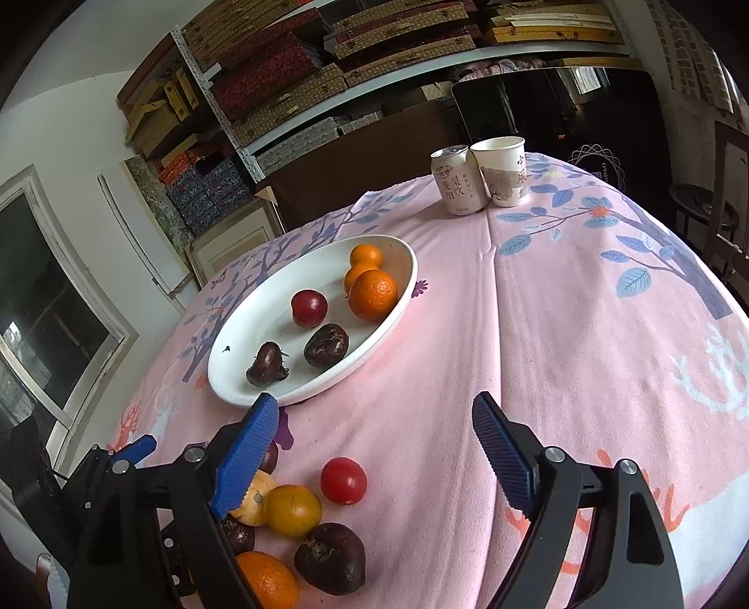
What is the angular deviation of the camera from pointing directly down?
roughly 57°
